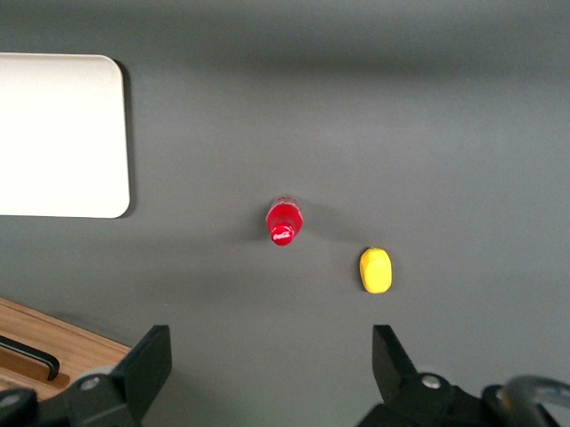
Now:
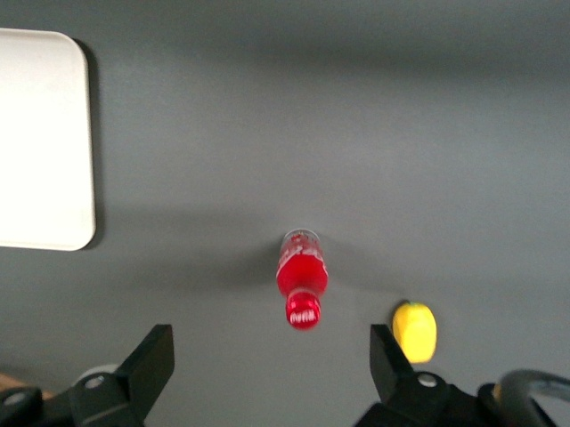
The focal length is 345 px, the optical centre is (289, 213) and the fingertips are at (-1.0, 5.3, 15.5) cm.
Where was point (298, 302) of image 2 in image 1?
[278, 227]
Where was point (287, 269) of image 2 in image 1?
[272, 213]
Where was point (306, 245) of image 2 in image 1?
[287, 201]
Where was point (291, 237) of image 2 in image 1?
[278, 198]
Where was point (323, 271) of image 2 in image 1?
[299, 215]
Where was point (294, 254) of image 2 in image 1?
[278, 204]
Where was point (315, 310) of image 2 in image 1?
[290, 232]
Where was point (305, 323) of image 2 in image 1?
[283, 239]
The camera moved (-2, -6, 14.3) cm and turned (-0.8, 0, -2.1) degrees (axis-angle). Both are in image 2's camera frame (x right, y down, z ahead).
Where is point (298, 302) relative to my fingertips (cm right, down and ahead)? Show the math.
In image 1: (278, 227)
Lens distortion: small
With the camera's turn undone = (278, 227) rotated by (0.8, 0, 2.1) degrees = (278, 222)
Shift in y = 222 - 302 = -80 px
Pixels from centre = 222 - 213 = 9 px
Depth = (focal length × move down - pixels from centre × move ahead) / shift = (345 × (-6) - 9 × 14.3) / (-80) = (-2070 - 128.7) / (-80) = -2198.7 / (-80) = 27.5 cm
Right of the camera = (x - centre x) × depth / focal length = (298 - 289) × 27.5 / 345 = 0.7 cm
Down from the camera = (y - centre y) × depth / focal length = (302 - 213) × 27.5 / 345 = 7.1 cm
From the fingertips = (right, down, depth) - fingertips = (0.7, 7.1, 27.5) - (-1.0, 5.3, 15.5) = (1.7, 1.8, 12.0) cm
If I closed now, would that point be between the fingertips? no
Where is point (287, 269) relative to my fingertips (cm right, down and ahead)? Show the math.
In image 1: (272, 213)
Lens distortion: small
With the camera's turn undone = (272, 213) rotated by (0.8, 0, 2.1) degrees = (272, 208)
Shift in y = 208 - 269 = -61 px
Pixels from centre = 208 - 213 = -5 px
Depth = (focal length × move down - pixels from centre × move ahead) / shift = (345 × (-6) - (-5) × 14.3) / (-61) = (-2070 - (-71.5)) / (-61) = -1998.5 / (-61) = 32.8 cm
Right of the camera = (x - centre x) × depth / focal length = (287 - 289) × 32.8 / 345 = -0.2 cm
Down from the camera = (y - centre y) × depth / focal length = (269 - 213) × 32.8 / 345 = 5.3 cm
From the fingertips = (right, down, depth) - fingertips = (-0.2, 5.3, 32.8) - (-1.0, 5.3, 15.5) = (0.8, 0.0, 17.3) cm
If I closed now, would that point be between the fingertips? no
